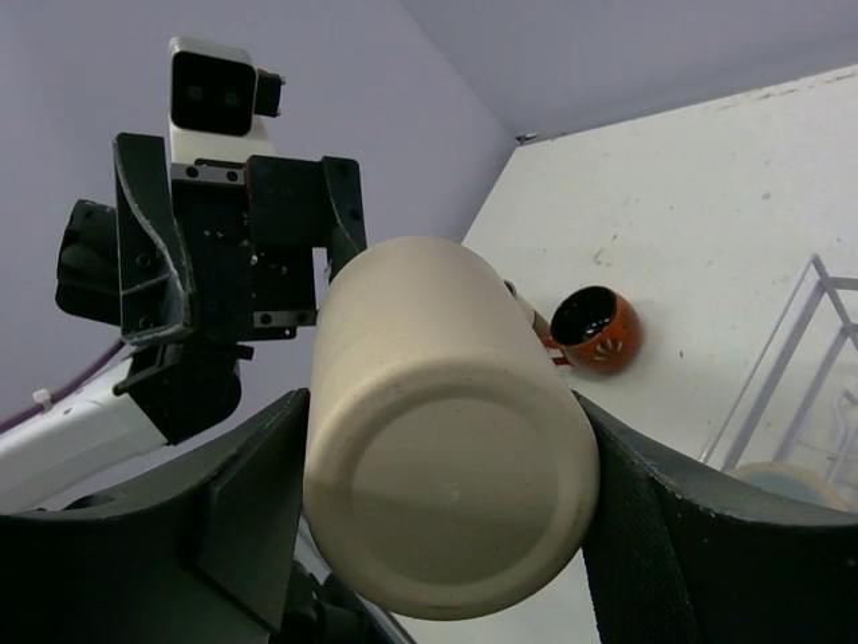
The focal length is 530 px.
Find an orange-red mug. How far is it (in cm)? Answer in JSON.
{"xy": [609, 336], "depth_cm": 48.6}
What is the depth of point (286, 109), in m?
0.744
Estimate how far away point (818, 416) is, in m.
0.378
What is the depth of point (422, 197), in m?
0.882
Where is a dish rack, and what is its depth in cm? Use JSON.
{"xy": [794, 416], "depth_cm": 38.9}
